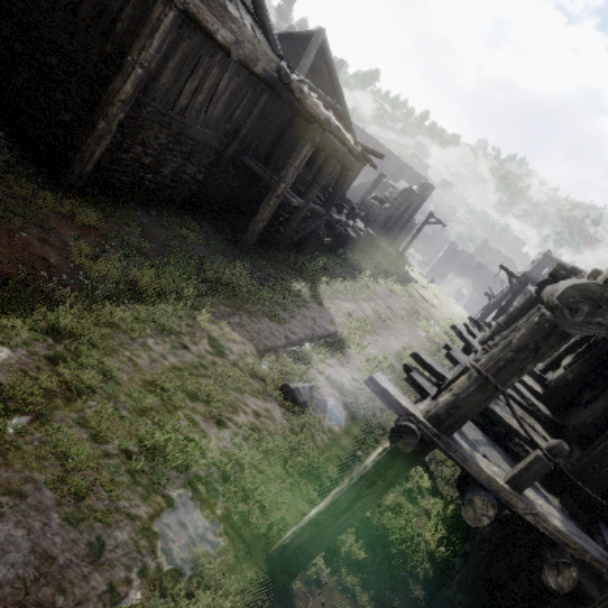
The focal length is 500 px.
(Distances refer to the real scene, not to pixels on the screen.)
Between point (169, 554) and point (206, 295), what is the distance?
23.9 feet

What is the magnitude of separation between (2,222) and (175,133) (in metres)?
5.84

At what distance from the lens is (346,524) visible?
5.75 m

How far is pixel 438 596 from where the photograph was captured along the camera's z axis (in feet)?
24.0

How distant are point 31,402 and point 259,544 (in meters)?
3.11

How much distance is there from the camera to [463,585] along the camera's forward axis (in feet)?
23.0

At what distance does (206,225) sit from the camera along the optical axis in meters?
16.4

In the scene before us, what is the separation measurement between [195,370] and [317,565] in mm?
3710

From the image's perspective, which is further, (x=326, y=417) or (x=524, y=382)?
(x=524, y=382)

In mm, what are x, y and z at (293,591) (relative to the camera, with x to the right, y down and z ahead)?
(-91, 3601, 6242)

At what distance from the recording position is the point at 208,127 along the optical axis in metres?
15.0

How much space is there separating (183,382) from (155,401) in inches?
29.6

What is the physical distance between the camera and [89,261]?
9.62m

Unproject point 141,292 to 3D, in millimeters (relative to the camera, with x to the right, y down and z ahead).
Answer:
(-3071, -209, 10280)

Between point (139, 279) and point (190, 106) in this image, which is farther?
point (190, 106)

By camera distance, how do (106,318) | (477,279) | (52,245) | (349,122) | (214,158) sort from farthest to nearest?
1. (477,279)
2. (349,122)
3. (214,158)
4. (52,245)
5. (106,318)

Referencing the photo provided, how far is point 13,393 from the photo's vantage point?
5941 mm

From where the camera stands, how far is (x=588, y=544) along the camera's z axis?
184 inches

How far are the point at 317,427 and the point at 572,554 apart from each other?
5.33 meters

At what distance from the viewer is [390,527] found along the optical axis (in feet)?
25.5

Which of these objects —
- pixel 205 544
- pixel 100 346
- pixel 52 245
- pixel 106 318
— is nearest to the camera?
pixel 205 544

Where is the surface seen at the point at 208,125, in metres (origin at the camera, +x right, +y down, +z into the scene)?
(-2.61, -5.08, 14.93)
